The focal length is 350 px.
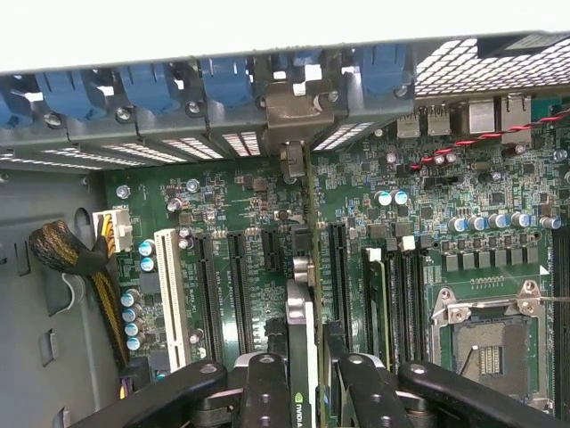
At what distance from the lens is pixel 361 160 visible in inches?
8.43

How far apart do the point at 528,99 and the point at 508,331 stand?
14.3 cm

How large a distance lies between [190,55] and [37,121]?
6.6cm

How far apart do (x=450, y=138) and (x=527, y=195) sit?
0.064 metres

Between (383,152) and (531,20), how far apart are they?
152mm

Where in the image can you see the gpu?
(303,349)

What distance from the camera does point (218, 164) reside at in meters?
0.211

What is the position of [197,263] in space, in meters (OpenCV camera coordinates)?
(-0.053, 0.027, 0.213)

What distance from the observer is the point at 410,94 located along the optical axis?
105mm

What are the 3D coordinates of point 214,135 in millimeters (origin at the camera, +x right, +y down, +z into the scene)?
(-23, -28, 117)

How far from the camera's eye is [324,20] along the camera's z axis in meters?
0.061

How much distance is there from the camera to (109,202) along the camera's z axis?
8.28 inches

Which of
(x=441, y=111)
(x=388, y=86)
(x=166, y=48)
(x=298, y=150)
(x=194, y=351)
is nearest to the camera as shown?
(x=166, y=48)

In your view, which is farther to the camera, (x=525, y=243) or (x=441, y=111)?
(x=525, y=243)

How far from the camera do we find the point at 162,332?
0.217 meters

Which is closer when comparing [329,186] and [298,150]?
[298,150]

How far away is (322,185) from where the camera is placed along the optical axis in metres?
0.214

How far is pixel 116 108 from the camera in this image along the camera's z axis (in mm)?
100
